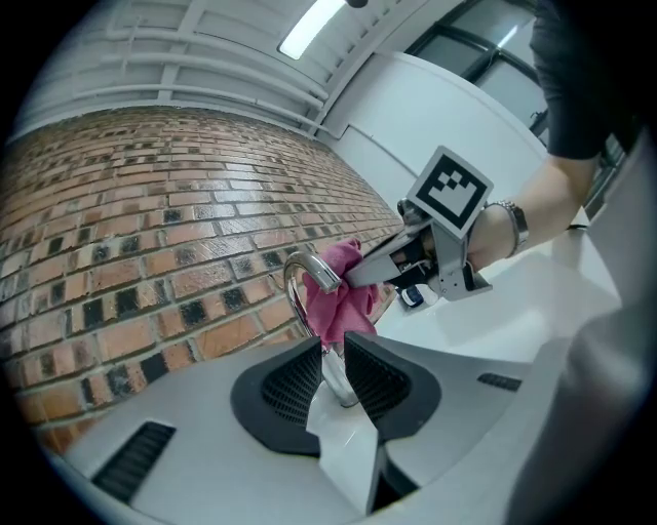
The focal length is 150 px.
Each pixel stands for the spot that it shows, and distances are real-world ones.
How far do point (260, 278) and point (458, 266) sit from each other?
0.345m

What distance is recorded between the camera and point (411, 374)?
52mm

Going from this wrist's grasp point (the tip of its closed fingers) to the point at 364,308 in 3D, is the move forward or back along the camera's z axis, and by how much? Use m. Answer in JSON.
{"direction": "forward", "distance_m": 0.083}

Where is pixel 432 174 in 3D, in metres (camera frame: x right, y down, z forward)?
(0.091, -0.076, 0.111)

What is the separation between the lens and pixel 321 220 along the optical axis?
23.29 inches

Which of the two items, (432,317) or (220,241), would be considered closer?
(220,241)

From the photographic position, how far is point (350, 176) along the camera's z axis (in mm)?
1254

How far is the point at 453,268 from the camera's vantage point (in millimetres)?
128

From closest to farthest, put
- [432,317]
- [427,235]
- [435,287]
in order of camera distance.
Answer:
[427,235]
[435,287]
[432,317]

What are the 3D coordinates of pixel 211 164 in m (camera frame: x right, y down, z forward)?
(-0.415, -0.341, 0.415)

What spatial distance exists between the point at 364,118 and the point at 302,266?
76.31 inches

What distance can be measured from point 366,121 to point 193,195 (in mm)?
1793

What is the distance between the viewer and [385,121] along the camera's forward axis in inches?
46.67

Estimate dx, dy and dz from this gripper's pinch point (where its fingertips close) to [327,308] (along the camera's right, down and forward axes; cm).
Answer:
(-1.0, 0.4, 7.3)

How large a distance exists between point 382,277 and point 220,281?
0.971 ft

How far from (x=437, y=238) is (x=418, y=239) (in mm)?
21

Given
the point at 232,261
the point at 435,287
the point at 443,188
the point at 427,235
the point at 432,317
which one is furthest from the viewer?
the point at 432,317

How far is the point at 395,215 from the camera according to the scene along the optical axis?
53.94 inches

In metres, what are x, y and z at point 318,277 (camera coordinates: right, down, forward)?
(-0.011, 0.017, 0.161)

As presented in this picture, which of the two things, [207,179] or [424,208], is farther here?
[207,179]

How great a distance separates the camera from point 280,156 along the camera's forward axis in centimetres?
73.5

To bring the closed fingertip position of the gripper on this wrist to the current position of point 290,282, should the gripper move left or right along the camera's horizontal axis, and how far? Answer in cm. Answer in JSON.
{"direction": "left", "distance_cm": 7.1}

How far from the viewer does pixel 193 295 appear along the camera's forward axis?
225 mm

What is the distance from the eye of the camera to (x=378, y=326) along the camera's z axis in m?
0.427

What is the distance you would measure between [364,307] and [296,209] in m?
0.458

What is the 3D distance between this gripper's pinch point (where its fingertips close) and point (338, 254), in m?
0.105

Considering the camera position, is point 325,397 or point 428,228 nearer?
point 428,228
